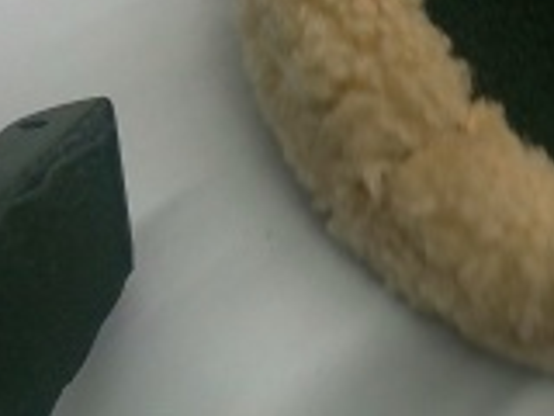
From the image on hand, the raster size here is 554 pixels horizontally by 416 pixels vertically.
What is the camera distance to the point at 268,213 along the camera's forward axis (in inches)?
4.72

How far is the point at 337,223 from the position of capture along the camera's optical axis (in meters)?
0.116

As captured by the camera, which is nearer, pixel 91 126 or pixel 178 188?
pixel 91 126

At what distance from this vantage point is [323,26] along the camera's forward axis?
0.332 ft

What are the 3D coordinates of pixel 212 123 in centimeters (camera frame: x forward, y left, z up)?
(12.5, 1.0, 1.4)

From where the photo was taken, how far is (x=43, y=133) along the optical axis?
0.086 metres

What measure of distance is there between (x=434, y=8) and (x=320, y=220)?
0.038 metres

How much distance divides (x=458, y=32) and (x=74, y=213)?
0.061 meters

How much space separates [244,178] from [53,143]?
0.043 metres

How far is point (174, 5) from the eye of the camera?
0.134 meters

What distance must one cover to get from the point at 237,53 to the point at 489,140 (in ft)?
0.166

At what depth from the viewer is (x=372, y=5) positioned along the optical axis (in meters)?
0.102

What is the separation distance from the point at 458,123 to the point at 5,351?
6.2 cm

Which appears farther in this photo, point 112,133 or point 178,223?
point 178,223

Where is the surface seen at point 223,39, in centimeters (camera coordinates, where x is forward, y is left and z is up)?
(13.3, 0.9, 2.9)

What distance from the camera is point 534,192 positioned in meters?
0.100

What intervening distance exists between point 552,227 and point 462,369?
0.096 feet

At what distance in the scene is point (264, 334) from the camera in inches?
4.38

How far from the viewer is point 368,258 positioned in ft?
0.379

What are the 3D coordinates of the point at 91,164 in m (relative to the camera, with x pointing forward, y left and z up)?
(0.087, 0.020, 0.005)

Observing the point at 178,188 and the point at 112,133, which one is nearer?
the point at 112,133
